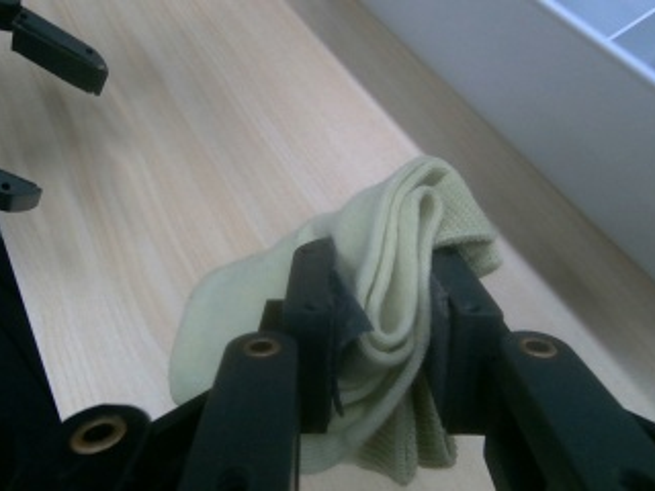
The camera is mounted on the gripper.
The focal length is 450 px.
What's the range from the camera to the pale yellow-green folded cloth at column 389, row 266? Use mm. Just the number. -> 84
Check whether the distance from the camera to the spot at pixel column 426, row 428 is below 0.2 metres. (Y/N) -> Y.
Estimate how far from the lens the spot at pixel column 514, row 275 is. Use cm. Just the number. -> 17.9
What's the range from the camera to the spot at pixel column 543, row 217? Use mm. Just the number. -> 186
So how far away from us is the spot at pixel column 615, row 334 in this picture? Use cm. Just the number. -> 16.6
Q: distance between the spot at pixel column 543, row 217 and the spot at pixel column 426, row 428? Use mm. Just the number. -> 131
